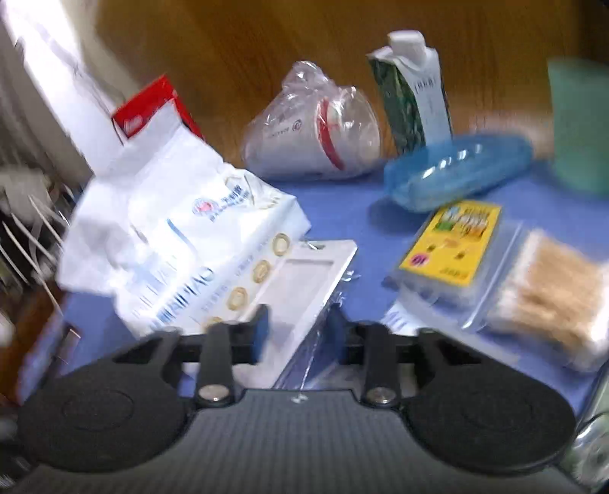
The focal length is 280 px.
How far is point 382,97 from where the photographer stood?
0.24 metres

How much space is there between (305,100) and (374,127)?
0.312 ft

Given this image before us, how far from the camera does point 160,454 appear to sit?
3.5cm

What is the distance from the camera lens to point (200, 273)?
170 mm

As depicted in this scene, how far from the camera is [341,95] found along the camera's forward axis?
10.89 inches

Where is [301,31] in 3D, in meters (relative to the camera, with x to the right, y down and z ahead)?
(0.005, -0.285, 0.303)

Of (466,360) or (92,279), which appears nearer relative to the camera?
(466,360)

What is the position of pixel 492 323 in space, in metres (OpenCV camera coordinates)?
(0.102, 0.042, 0.118)

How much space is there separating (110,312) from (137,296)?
191mm

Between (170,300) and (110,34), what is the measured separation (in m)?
0.67

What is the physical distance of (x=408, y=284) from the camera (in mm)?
166

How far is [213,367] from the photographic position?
6.7cm

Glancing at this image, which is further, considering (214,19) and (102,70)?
(102,70)

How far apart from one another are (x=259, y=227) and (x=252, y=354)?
117mm

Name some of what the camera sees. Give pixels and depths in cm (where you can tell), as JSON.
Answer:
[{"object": "yellow packet", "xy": [453, 243], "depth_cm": 15.9}, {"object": "white box", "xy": [305, 281]}, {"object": "green carton", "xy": [414, 87], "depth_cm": 19.8}, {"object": "blue plastic dish", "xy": [456, 167], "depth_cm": 19.8}, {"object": "teal cup", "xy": [578, 125]}]

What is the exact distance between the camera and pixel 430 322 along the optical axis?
14.0 centimetres

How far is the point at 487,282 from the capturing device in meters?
0.14

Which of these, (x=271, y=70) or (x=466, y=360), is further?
(x=271, y=70)
